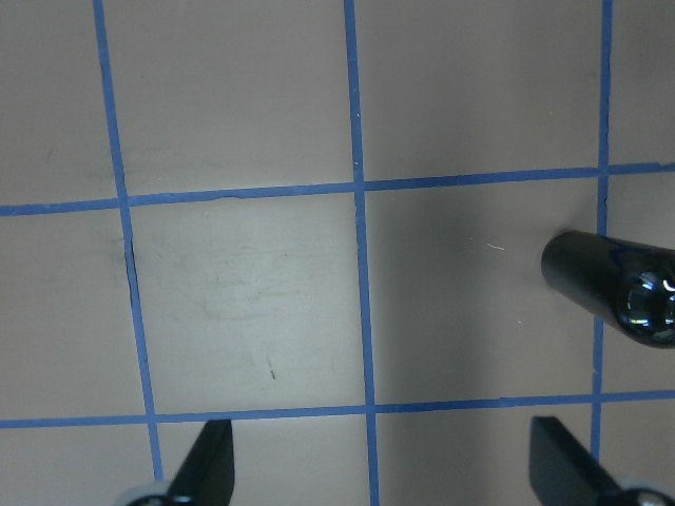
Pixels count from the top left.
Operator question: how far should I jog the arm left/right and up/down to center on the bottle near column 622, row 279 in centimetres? Right by 18.9 cm / up by 1.9 cm
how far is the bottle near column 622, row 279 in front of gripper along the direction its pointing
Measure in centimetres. Approx. 19.0 cm
